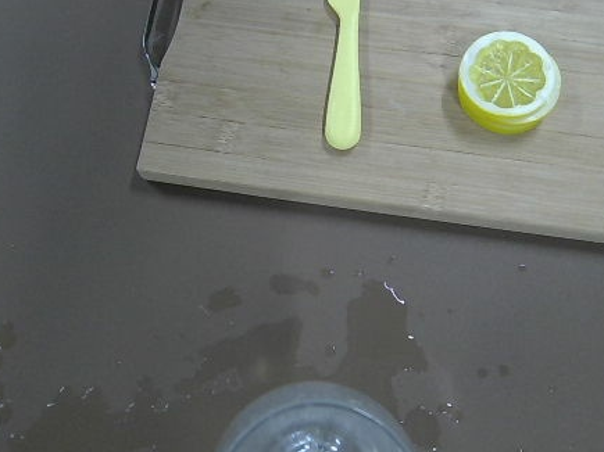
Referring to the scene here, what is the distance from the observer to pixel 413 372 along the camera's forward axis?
381mm

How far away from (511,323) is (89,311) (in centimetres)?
25.6

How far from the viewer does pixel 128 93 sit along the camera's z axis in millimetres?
432

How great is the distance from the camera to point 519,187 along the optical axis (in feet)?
1.299

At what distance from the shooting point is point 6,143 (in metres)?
0.423

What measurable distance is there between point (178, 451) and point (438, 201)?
0.213m

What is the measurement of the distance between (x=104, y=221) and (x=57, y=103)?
92mm

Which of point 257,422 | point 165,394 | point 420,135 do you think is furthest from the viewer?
point 420,135

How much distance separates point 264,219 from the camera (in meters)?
0.408

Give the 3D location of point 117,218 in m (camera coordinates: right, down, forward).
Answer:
(-0.118, -0.005, 0.408)

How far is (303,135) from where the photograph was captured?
0.406m

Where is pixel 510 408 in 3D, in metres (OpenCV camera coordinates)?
(0.121, 0.106, 0.375)

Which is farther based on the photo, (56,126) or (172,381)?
(56,126)

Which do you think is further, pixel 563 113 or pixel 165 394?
pixel 563 113

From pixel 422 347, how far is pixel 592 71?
211 mm

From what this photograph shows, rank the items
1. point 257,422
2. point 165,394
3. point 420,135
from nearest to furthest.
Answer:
point 257,422 < point 165,394 < point 420,135

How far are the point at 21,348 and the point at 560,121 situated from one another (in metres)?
0.362

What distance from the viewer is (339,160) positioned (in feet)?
1.317

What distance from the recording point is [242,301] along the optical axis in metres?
0.393

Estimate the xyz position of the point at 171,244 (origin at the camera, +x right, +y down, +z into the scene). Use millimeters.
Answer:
(-82, 12, 403)

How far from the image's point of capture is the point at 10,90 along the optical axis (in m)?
0.434

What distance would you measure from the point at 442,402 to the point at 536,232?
11.9 centimetres
